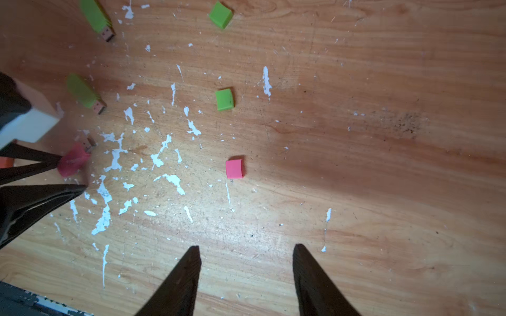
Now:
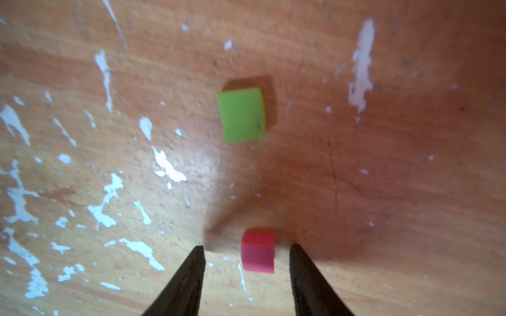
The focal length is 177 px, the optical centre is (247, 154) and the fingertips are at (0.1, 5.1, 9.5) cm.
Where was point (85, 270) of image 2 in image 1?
[138, 202]
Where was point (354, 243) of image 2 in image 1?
[281, 160]
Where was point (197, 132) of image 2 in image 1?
[207, 110]
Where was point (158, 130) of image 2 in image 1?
[191, 111]
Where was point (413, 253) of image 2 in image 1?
[311, 163]
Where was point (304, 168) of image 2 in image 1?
[251, 122]
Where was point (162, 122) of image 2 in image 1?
[193, 108]
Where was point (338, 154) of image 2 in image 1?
[264, 114]
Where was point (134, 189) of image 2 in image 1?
[176, 142]
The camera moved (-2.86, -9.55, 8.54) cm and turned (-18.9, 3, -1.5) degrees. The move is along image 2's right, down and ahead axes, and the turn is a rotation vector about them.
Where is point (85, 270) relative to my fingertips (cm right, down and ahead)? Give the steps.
In image 1: (138, 202)
Lens distortion: small
Corrected for the turn = (138, 202) rotated by (18.9, -3, 1.5) degrees = (128, 140)
Parallax in y = 140 - 270 = -130 px
Pixels from centre = 140 - 154 = -14 px
Depth = (focal length * move down - pixels from centre * move ahead) / parallax = (177 * (-9.55) - (-14) * 8.54) / (-130) = (-1690.35 - (-119.56)) / (-130) = -1570.79 / (-130) = 12.1 cm
Right of the camera: about -11.1 cm
Down from the camera: about 7.4 cm
Offset = (right, down, depth) - fingertips = (-11.1, 7.4, 12.1) - (0.1, 5.1, 9.5) = (-11.2, 2.3, 2.6) cm
Between the fingers? no
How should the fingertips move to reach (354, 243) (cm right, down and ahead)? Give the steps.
In image 1: (281, 160)
Lens distortion: small
Corrected for the turn = (281, 160) rotated by (18.9, -3, 1.5) degrees = (273, 101)
Parallax in y = 101 - 243 = -142 px
Pixels from centre = 101 - 154 = -53 px
Depth = (focal length * move down - pixels from centre * move ahead) / parallax = (177 * (-9.55) - (-53) * 8.54) / (-142) = (-1690.35 - (-452.62)) / (-142) = -1237.73 / (-142) = 8.7 cm
Right of the camera: about 5.3 cm
Down from the camera: about 4.1 cm
Offset = (right, down, depth) - fingertips = (5.3, 4.1, 8.7) - (0.1, 5.1, 9.5) = (5.2, -1.0, -0.8) cm
Between the fingers? no
